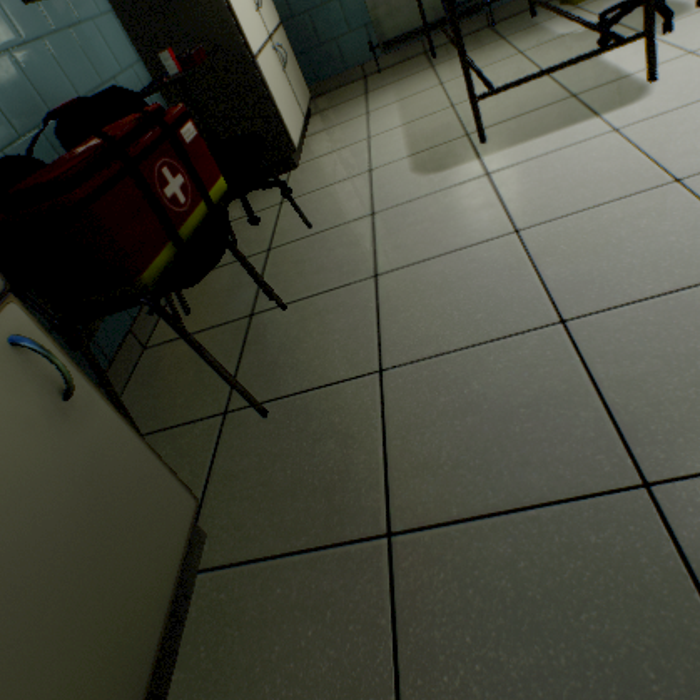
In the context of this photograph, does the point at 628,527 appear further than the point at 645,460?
No

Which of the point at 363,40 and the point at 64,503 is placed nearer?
the point at 64,503

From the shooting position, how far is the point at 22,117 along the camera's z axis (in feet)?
5.95

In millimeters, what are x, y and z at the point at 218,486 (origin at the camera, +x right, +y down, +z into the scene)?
(-347, 353, 1427)

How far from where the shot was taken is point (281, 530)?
1.25 meters

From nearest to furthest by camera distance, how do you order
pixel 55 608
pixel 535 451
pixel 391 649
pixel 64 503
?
1. pixel 55 608
2. pixel 64 503
3. pixel 391 649
4. pixel 535 451

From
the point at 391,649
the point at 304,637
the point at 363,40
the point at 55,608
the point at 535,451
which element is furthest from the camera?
the point at 363,40

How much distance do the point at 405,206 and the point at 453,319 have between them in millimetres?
838

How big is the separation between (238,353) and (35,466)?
1.03 m

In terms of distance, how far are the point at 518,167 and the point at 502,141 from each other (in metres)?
0.32

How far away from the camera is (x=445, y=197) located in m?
2.15

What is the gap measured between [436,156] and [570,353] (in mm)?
1503

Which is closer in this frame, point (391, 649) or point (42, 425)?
point (42, 425)

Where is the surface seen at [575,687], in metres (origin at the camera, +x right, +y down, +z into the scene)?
(0.34, 0.50, 0.85)

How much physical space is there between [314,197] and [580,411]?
6.11ft

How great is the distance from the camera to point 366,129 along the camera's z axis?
318 cm

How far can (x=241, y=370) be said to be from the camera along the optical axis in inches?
70.1

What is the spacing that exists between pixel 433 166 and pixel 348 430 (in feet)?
4.98

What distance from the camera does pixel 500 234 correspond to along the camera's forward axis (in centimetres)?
181

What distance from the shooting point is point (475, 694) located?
0.89 meters

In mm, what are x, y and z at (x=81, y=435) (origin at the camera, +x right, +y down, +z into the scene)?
(-483, 148, 963)

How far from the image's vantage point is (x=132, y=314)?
2.15 metres

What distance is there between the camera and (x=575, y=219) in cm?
171
